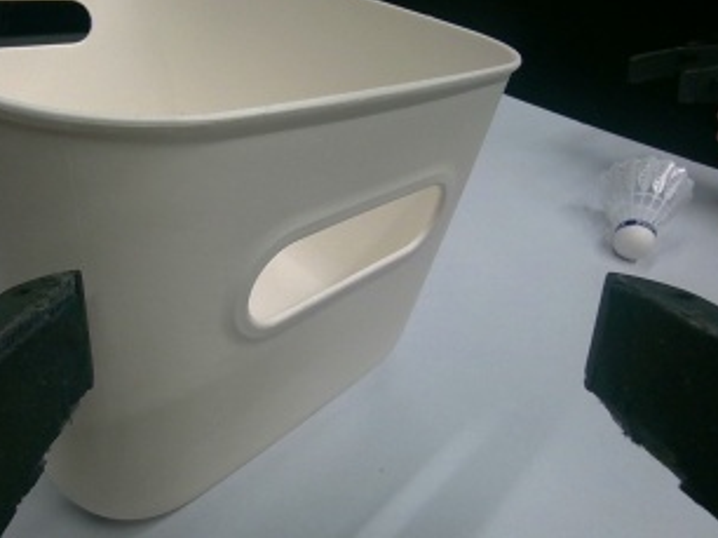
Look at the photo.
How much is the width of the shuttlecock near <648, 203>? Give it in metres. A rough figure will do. 0.05 metres.
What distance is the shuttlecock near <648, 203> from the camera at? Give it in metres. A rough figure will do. 0.37 metres.
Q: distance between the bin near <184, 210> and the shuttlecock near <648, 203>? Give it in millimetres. 395 millimetres.
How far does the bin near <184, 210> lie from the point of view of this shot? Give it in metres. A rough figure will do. 0.10 metres.
